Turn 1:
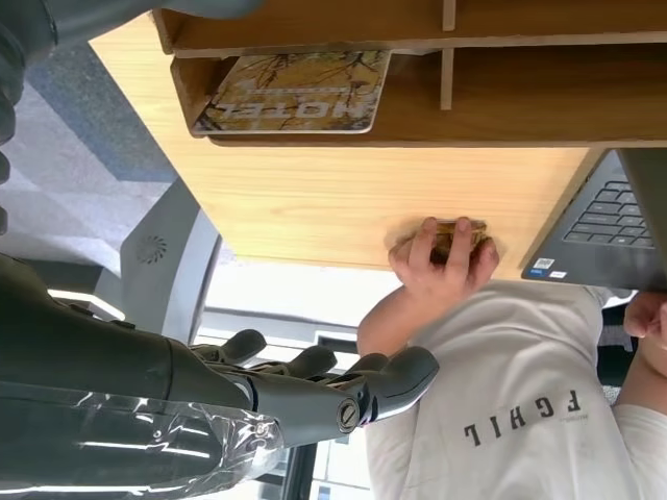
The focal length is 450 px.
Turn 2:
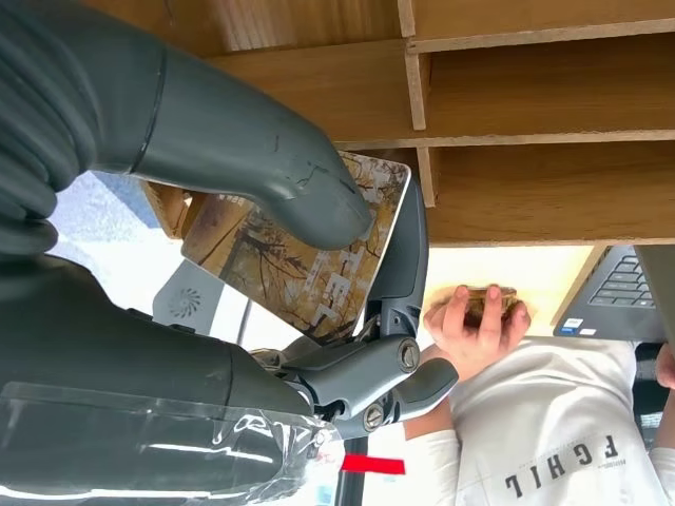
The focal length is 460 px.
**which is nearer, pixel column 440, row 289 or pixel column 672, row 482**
pixel column 440, row 289

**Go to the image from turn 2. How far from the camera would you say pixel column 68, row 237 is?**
about 243.7 cm

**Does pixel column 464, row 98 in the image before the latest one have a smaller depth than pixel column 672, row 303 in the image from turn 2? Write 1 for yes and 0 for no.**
1

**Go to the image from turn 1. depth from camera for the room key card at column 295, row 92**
about 14.2 cm

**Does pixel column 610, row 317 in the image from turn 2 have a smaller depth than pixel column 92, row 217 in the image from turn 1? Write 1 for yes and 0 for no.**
1

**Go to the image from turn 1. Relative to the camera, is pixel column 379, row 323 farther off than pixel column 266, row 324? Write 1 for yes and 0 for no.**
0

